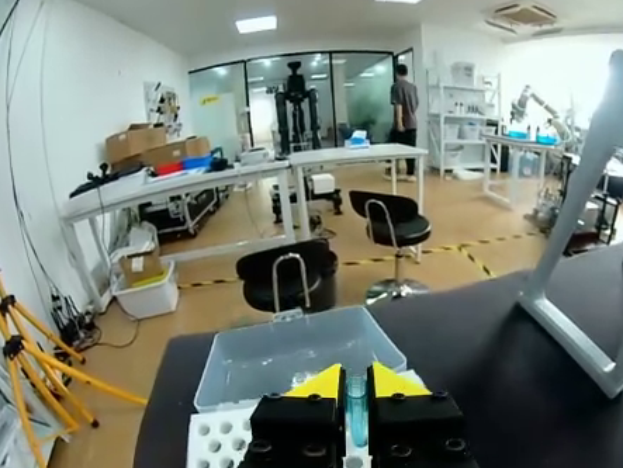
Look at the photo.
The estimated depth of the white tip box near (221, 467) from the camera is 10 centimeters.
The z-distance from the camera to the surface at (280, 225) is 288 centimeters.
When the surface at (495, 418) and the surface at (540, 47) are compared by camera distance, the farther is the surface at (540, 47).
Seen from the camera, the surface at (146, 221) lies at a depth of 263 centimeters.
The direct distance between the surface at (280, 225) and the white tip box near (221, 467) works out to 279 centimeters.
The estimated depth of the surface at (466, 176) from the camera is 390 centimeters.
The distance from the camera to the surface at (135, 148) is 241 centimeters.
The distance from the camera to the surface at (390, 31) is 433 centimeters.
